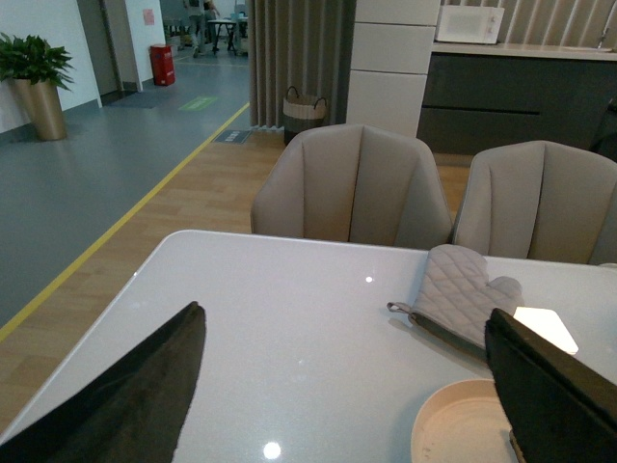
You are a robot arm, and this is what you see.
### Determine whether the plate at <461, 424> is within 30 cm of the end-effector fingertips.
no

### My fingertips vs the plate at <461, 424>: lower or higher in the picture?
higher

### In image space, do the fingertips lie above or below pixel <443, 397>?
above

